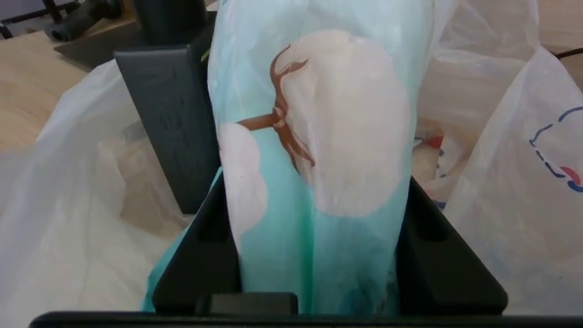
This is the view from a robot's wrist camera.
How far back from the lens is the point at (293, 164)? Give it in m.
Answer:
0.071 m.
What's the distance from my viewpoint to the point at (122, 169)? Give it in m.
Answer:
0.194 m.
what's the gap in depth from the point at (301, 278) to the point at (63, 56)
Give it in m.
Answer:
0.362 m.
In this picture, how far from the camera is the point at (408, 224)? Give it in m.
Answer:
0.081 m.
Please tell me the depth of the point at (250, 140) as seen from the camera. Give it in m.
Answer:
0.074 m.
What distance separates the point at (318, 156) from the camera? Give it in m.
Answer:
0.069 m.
